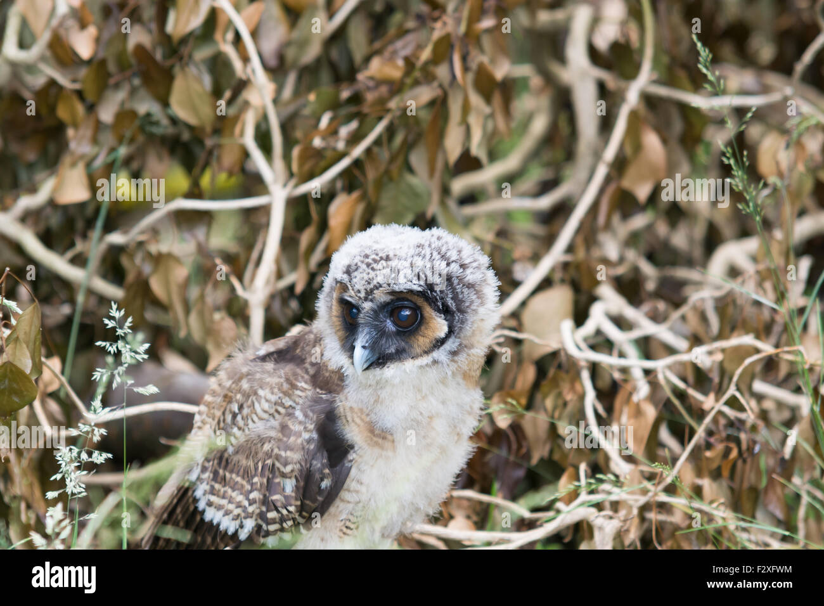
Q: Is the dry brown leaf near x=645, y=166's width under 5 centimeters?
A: yes
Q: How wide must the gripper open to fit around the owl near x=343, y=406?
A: About 14.6 centimeters.
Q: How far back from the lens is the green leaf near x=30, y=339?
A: Estimated at 63.3 centimeters.
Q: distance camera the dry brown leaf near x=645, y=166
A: 85.6 centimeters from the camera.
